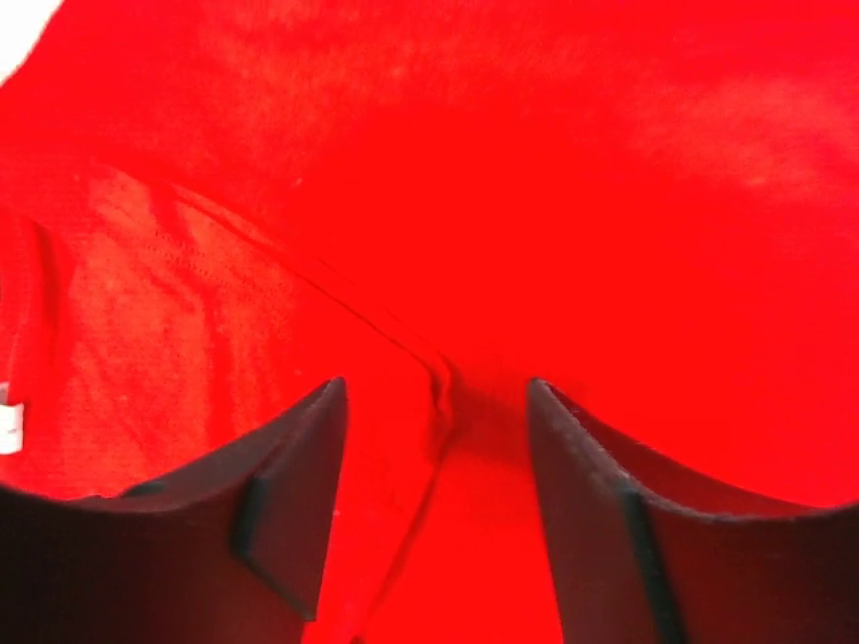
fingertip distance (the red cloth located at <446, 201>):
6.5 centimeters
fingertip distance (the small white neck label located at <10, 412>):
18.8 centimeters
